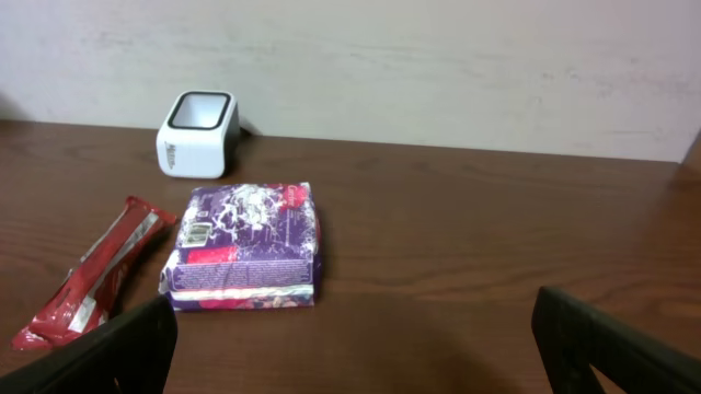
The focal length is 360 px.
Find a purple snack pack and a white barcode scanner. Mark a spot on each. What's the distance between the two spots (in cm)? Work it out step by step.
Purple snack pack: pixel (244, 262), depth ≈ 27.0 cm
White barcode scanner: pixel (198, 132), depth ≈ 45.4 cm
Offset across the image ≈ 17.3 cm
Depth offset = 45.4 − 27.0 = 18.4 cm
Straight-line distance = √(offset across the image² + depth offset²) = √(17.3² + 18.4²) = 25.3 cm
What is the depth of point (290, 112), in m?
0.59
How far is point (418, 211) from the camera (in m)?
0.43
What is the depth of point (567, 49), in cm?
51.9
